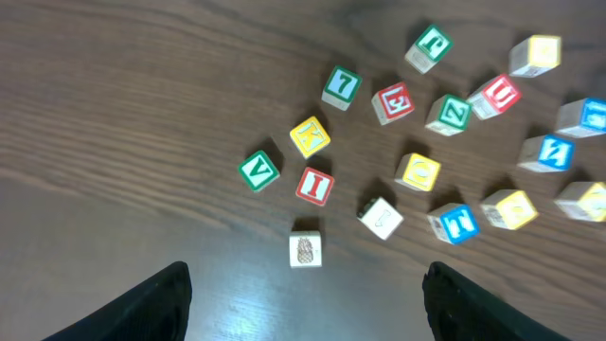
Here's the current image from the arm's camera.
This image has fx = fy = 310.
[INFO] the block near (380, 216) width across: 4 centimeters
[INFO] the cube near (535, 53) depth (from camera): 31 centimeters
